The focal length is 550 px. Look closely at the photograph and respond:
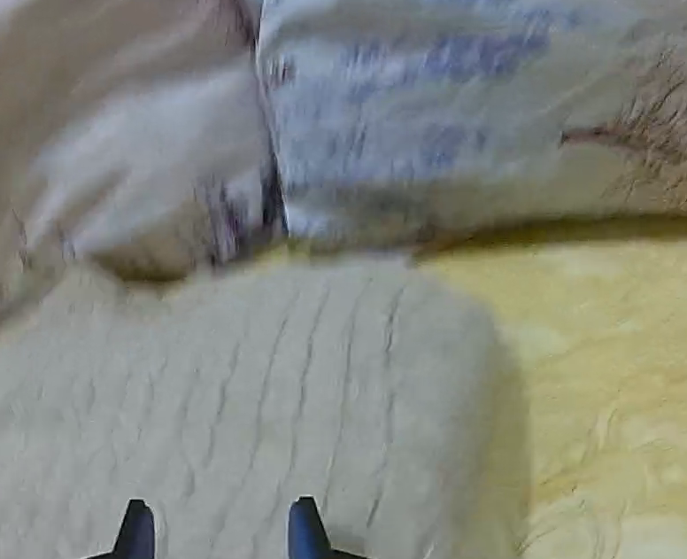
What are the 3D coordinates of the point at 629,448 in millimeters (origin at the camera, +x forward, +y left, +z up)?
(171, -107, -54)

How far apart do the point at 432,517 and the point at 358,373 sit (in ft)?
0.19

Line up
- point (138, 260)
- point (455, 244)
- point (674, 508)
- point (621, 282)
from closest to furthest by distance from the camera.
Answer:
1. point (674, 508)
2. point (621, 282)
3. point (455, 244)
4. point (138, 260)

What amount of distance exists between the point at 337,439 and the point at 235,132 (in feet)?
0.67

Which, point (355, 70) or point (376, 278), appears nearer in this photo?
point (376, 278)

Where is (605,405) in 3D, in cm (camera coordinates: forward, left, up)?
(18.6, -10.3, -4.2)

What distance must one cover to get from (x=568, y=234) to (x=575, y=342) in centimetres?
7.7

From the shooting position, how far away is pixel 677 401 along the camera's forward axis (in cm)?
18.0

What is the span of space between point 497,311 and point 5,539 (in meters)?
0.22

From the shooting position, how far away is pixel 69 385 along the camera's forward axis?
8.26 inches

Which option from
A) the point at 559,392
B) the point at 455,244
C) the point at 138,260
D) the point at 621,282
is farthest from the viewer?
the point at 138,260

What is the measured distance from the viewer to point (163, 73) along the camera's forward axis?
0.935 feet

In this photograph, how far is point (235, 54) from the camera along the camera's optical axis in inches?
11.56

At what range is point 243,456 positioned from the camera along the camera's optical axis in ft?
0.52

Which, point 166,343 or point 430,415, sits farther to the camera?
point 166,343

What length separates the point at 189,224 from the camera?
308mm

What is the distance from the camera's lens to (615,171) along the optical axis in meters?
0.23

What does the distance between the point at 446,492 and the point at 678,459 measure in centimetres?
10.0

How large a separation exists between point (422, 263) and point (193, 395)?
0.14 meters

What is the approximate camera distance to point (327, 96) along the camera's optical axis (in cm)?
25.3

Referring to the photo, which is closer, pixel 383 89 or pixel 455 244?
pixel 383 89

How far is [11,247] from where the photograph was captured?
325mm

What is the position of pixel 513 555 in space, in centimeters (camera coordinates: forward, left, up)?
(15.1, -5.9, -8.4)
